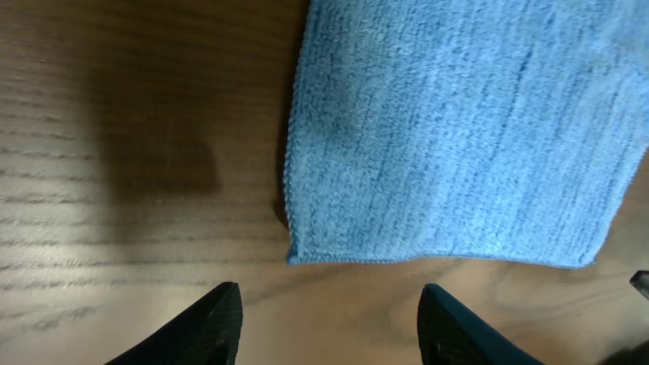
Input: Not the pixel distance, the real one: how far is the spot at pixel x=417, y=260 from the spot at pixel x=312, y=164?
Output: approx. 89 mm
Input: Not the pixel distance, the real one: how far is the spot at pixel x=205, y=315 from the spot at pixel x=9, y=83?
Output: approx. 82 mm
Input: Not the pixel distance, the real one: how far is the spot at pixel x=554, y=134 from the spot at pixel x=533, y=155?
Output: approx. 21 mm
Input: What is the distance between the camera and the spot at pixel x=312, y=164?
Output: approx. 133 mm
